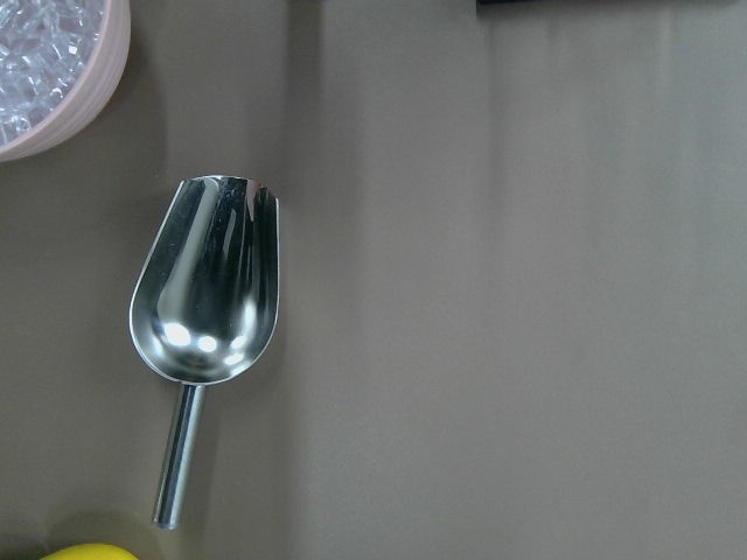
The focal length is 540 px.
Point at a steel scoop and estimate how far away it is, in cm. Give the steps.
Pixel: (209, 281)
Edge pixels: (130, 322), (245, 370)
Size in pixels = √((245 - 130)² + (370 - 322)²) = 125 px
Actual size ≈ 8.2 cm
Distance from the camera = focal length × actual size / size in pixels = 540 × 8.2 / 125 = 35.4 cm
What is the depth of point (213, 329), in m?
0.363
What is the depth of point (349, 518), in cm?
40.7
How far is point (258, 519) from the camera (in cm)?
40.6
